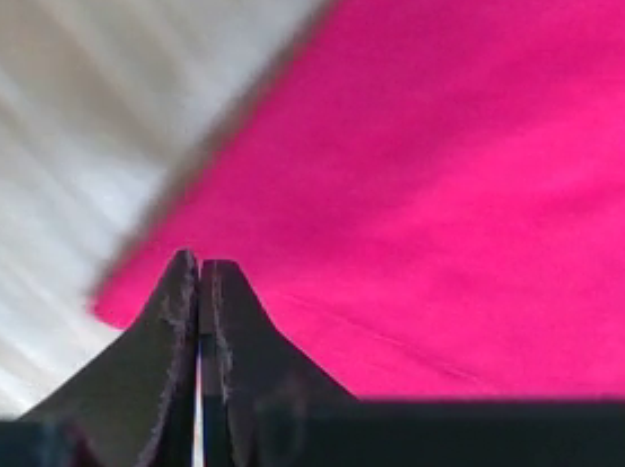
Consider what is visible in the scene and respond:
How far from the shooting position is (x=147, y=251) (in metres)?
0.172

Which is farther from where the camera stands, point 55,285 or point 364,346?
point 364,346

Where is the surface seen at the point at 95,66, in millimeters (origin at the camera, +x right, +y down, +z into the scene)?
(-38, -29, 150)

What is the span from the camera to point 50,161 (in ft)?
0.517

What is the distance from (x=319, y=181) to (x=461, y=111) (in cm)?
3.0

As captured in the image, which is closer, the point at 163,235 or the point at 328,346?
the point at 163,235

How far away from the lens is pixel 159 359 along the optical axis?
0.101 m

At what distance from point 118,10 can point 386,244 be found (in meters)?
0.073

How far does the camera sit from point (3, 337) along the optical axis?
6.88 inches

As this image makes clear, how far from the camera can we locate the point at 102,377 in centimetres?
9.5

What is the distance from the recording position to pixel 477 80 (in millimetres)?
170

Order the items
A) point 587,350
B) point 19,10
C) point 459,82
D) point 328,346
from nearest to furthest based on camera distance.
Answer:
1. point 19,10
2. point 459,82
3. point 328,346
4. point 587,350

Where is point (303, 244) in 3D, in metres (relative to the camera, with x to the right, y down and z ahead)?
(-0.002, 0.002, 0.179)

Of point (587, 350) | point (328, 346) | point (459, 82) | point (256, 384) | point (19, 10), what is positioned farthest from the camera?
point (587, 350)

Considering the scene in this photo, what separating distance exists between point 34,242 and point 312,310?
0.193ft

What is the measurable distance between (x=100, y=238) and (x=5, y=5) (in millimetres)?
49

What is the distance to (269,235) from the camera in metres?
0.176

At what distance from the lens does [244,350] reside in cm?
10.4

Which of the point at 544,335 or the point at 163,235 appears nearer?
the point at 163,235

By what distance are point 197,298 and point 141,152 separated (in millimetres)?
37

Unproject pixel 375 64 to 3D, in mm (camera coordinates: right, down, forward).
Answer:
(11, -31, 163)

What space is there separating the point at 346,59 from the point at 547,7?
0.126 ft

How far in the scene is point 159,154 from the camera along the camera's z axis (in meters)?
0.162
